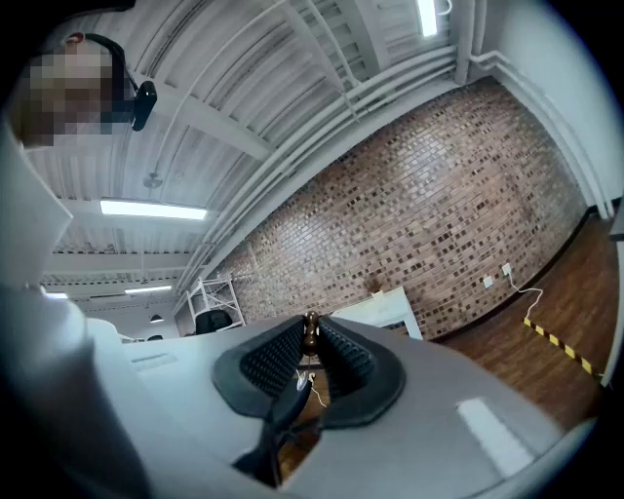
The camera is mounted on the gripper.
[request] Find the depth of the surface at 321,158.
1. 4.3 m
2. 2.8 m
3. 1.8 m
[reply] 3. 1.8 m
[request] Where along the depth axis is the surface at 307,242, counting from the camera?
1. 1.9 m
2. 1.2 m
[reply] 1. 1.9 m
[request] I need to know: is the surface at 254,175 over 0.89 m from the camera?
1. No
2. Yes
[reply] 2. Yes
